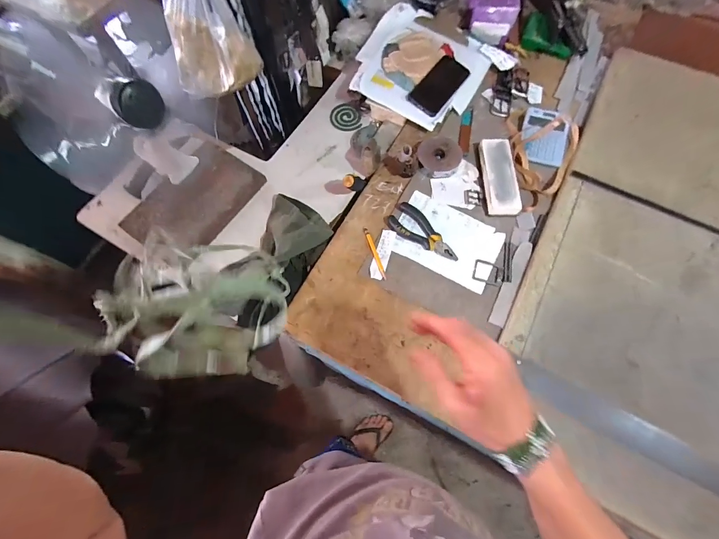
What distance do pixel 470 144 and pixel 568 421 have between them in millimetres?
587

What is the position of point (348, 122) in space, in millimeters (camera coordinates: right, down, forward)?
(-28, -378, 820)

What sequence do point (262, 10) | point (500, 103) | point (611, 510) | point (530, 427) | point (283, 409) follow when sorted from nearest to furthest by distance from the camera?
point (530, 427) < point (611, 510) < point (262, 10) < point (500, 103) < point (283, 409)

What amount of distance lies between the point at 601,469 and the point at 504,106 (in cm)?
76.8

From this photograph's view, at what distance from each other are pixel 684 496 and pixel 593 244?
0.421 meters

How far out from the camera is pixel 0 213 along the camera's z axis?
1198mm

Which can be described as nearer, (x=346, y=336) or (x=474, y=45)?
(x=346, y=336)

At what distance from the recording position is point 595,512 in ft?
0.840

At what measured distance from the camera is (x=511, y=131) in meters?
0.749

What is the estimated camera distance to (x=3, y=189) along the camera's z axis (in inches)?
47.00

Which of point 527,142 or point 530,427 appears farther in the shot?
point 527,142

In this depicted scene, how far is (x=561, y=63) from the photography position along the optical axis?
82.5 cm

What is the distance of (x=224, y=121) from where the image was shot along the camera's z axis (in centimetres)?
124.8

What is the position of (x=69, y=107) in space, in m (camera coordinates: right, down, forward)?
(-1.092, -0.610, 1.204)

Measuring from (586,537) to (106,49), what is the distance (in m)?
1.673

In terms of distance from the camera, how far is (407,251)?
64.6cm

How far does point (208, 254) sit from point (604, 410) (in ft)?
2.586

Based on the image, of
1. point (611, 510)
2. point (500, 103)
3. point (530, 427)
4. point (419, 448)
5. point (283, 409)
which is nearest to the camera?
point (530, 427)

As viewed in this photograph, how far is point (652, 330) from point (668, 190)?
0.320 metres

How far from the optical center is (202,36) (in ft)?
2.121

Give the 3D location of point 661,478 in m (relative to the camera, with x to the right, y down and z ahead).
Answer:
(0.469, 0.325, 0.498)

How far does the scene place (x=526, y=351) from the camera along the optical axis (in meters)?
0.556

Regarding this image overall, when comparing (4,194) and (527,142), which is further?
(4,194)
